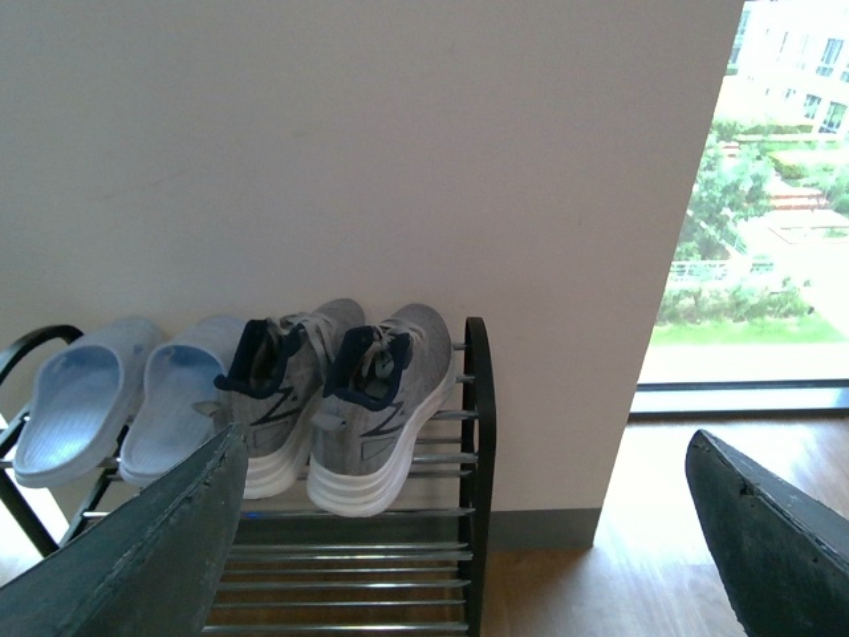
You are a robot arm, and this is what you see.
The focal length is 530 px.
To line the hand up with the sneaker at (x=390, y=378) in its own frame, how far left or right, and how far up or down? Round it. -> Go 4 cm to the left and 21 cm down.
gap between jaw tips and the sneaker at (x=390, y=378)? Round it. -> I estimate 37 cm.
